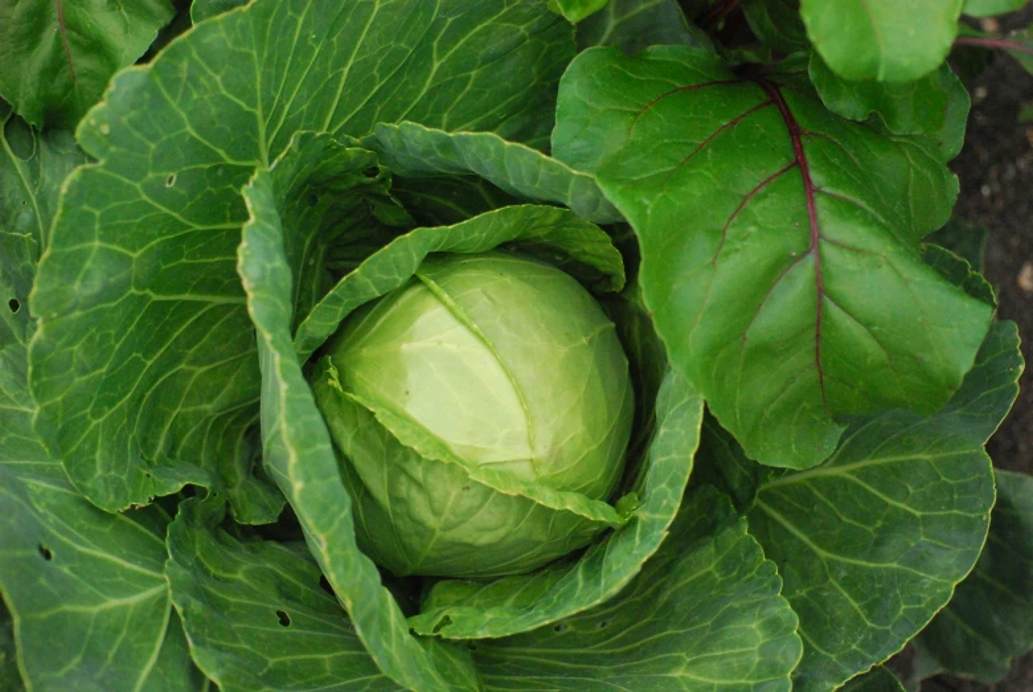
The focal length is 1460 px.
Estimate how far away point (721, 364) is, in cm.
65.0
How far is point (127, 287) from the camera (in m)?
0.660
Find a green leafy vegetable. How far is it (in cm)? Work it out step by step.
Pixel: (771, 245)
Endpoints: (597, 50), (926, 412)
Apparent size = √((926 − 597)² + (412 − 50)²) = 489 px
True size ≈ 22.2 cm
Depth = focal length × true size ÷ apparent size = 1460 × 22.2 ÷ 489 = 66.3 cm
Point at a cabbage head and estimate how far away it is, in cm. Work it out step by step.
Pixel: (476, 416)
Endpoints: (426, 574), (527, 257)
Apparent size = √((527 − 426)² + (574 − 257)²) = 333 px
True size ≈ 15.9 cm
Depth = focal length × true size ÷ apparent size = 1460 × 15.9 ÷ 333 = 69.7 cm
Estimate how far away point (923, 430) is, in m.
0.784
